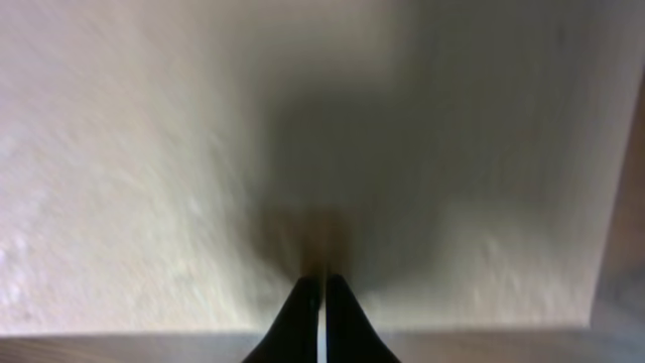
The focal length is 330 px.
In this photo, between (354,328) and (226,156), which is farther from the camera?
(226,156)

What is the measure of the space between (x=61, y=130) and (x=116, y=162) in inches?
0.64

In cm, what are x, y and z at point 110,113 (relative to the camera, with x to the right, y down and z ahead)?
(-5.6, -1.8, 8.7)

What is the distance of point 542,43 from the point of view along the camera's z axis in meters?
0.083

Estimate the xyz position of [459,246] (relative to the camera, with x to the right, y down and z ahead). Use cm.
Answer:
(4.1, 2.0, 9.6)

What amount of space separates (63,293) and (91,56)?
2.83 inches

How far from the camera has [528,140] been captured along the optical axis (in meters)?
0.089

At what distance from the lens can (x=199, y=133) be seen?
0.291ft

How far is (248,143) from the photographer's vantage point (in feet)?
0.293

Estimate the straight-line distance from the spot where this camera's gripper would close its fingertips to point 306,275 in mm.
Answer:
8

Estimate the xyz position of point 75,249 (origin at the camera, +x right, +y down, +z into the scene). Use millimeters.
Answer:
(-73, 21, 97)

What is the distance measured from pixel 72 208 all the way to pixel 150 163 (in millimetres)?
28

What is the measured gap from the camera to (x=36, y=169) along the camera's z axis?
91 millimetres

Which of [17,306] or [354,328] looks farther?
[17,306]

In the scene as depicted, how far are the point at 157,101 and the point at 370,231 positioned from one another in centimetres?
6.9

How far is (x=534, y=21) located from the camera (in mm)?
82

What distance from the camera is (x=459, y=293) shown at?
0.100 m

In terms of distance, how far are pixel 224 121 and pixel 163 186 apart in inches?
1.01

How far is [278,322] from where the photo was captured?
7.0 cm

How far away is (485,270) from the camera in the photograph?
98 millimetres

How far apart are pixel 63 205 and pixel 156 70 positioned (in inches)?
1.91

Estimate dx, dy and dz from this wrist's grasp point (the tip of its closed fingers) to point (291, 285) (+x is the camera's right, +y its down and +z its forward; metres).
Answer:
(-0.008, -0.003, 0.004)

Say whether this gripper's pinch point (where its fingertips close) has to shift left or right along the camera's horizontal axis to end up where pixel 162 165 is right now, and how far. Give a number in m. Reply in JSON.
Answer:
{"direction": "left", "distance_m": 0.043}
